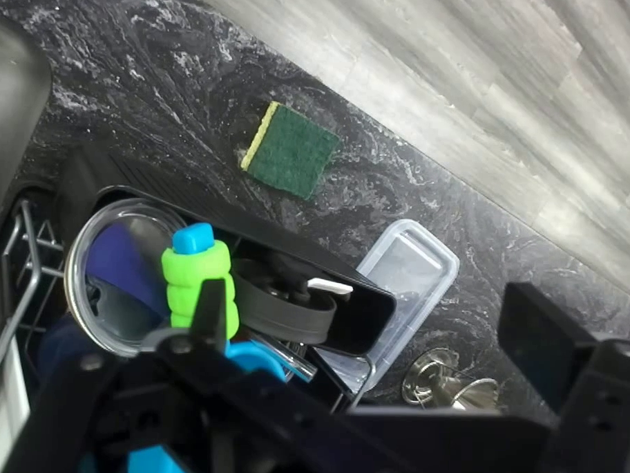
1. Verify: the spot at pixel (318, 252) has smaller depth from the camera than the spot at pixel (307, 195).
Yes.
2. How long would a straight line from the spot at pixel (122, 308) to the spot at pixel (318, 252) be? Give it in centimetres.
Approximately 18.1 centimetres.
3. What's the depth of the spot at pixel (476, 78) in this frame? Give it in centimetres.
The camera is 174.5 centimetres from the spot at pixel (476, 78).
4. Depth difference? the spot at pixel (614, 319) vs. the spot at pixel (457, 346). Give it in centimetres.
Roughly 23.7 centimetres farther from the camera.
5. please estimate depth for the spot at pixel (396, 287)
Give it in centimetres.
63.2 centimetres from the camera.
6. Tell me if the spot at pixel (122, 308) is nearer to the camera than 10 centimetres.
No.
